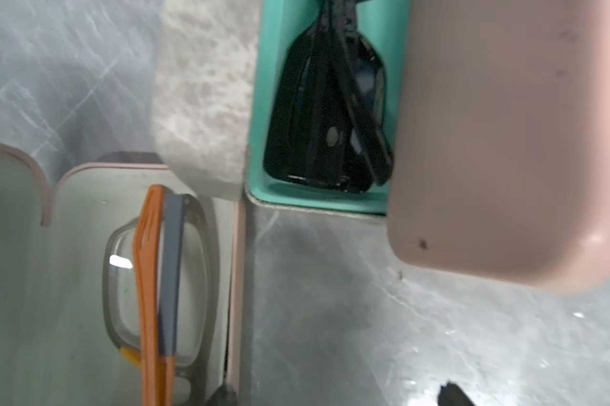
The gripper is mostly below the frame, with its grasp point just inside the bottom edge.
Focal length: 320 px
finger alignment to the orange temple at [150, 288] = left 6.9cm / up 1.6cm
fingertip approach distance the orange temple at [150, 288] = 2.9cm
